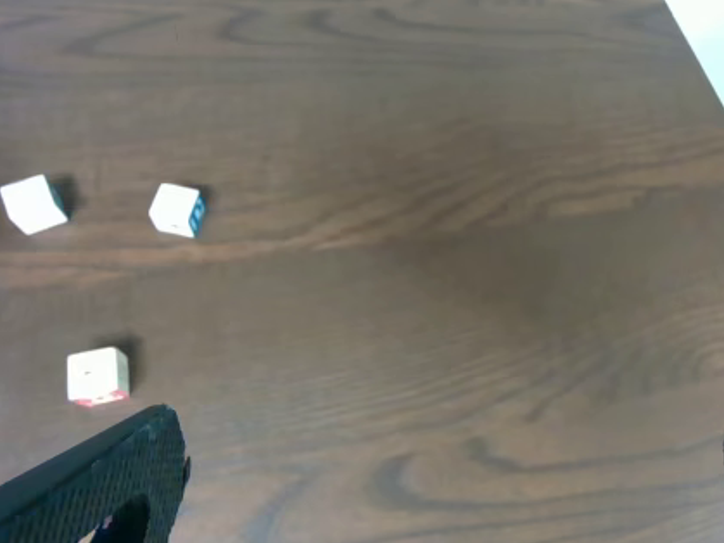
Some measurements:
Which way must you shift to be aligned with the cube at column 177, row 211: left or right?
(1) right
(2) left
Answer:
2
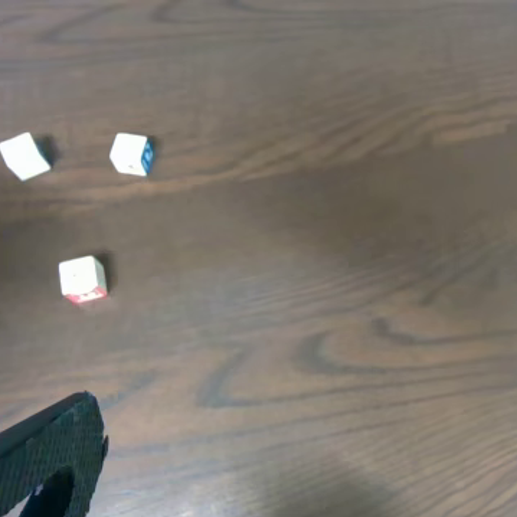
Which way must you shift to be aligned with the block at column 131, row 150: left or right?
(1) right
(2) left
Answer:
2
